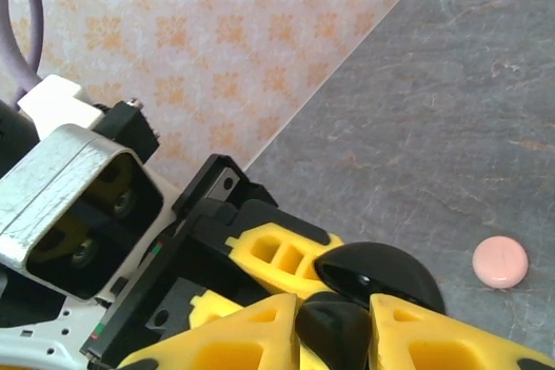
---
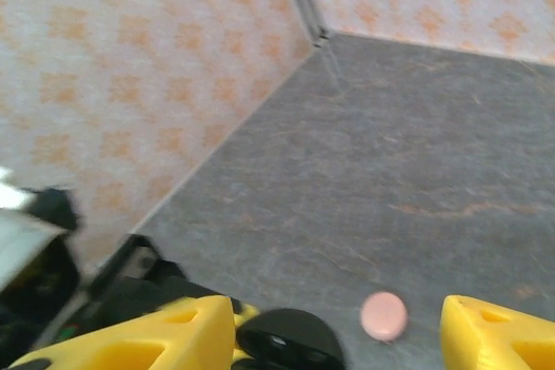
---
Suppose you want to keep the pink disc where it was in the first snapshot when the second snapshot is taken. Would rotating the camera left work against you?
No
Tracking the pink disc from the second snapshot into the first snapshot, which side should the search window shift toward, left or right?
Right
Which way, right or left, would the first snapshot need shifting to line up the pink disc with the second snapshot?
Left
